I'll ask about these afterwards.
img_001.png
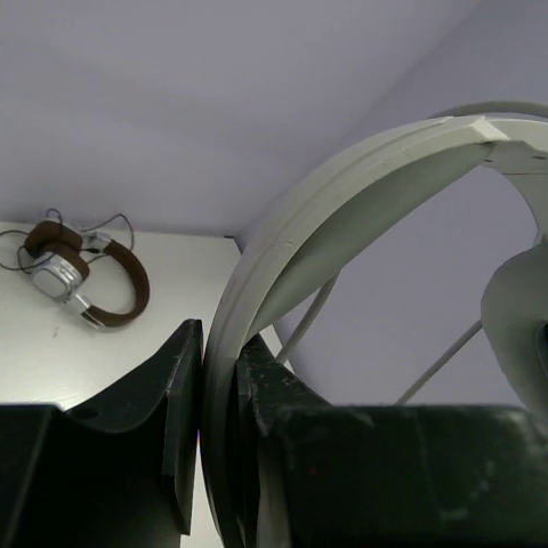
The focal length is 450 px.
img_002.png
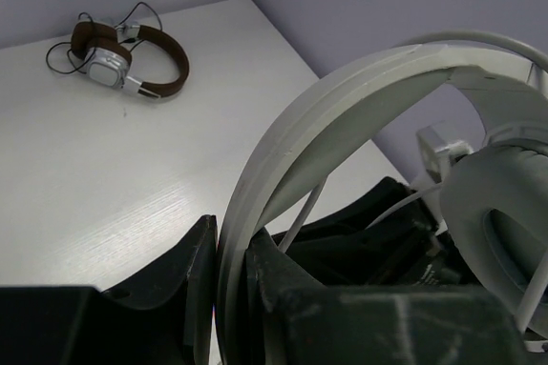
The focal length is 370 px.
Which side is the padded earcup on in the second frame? Right
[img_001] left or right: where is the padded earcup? Left
